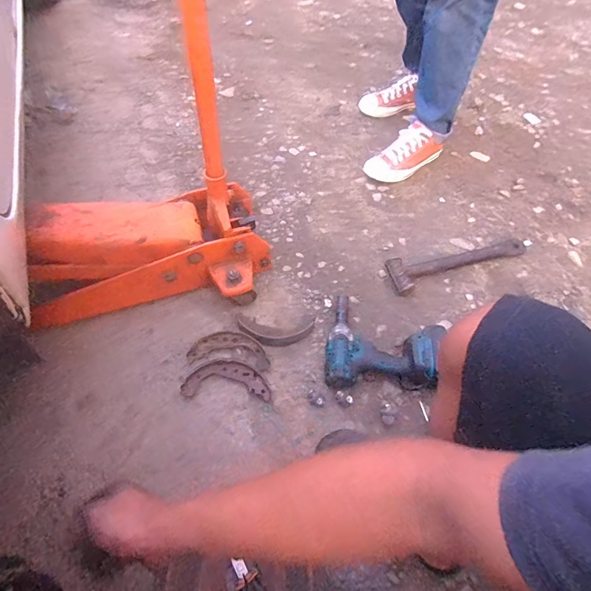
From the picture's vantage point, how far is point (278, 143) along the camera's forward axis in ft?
3.92

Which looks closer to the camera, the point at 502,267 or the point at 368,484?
the point at 368,484

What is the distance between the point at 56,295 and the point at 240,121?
0.83 metres

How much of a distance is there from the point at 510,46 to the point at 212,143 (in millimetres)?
1347

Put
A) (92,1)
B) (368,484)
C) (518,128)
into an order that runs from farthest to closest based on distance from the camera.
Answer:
(92,1) → (518,128) → (368,484)

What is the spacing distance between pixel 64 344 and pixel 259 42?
1.38m

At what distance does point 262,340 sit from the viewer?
80.0cm

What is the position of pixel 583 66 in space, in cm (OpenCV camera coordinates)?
(99.5, -79.5, 133.7)

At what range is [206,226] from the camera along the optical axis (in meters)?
0.86

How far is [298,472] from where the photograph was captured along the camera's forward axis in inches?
12.37

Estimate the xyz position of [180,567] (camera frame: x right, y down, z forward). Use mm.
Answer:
(-175, 412, 564)

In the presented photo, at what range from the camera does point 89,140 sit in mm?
1150

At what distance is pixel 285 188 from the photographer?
1081 millimetres

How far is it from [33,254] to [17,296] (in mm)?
314

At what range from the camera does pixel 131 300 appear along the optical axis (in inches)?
31.98

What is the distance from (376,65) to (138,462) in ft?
4.79

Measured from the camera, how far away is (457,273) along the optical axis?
0.92 m

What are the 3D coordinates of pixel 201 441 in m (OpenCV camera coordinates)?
(-0.181, 0.278, 0.706)

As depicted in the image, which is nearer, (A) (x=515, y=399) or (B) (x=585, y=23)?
(A) (x=515, y=399)

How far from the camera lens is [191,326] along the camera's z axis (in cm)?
83.0

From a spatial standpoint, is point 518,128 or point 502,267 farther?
point 518,128

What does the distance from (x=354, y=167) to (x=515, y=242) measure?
1.556 feet

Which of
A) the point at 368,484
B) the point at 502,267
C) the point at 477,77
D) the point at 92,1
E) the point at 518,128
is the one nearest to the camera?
the point at 368,484
